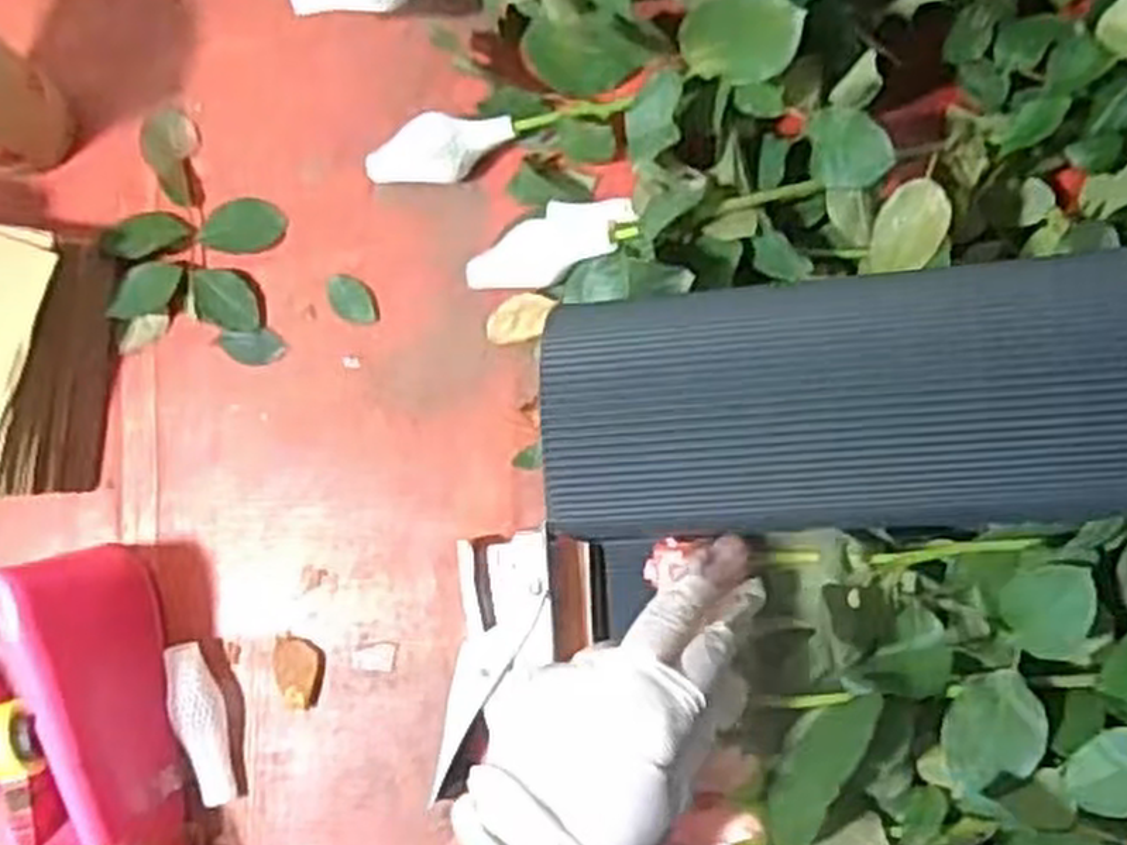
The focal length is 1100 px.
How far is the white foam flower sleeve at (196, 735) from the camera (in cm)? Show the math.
Edges: (181, 643), (219, 809)
Actual span ≈ 9.2 cm
Apparent span = √((219 − 181)² + (809 − 643)²) = 170 px
Depth = focal length × actual span / apparent span = 1100 × 9.2 / 170 = 59.5 cm
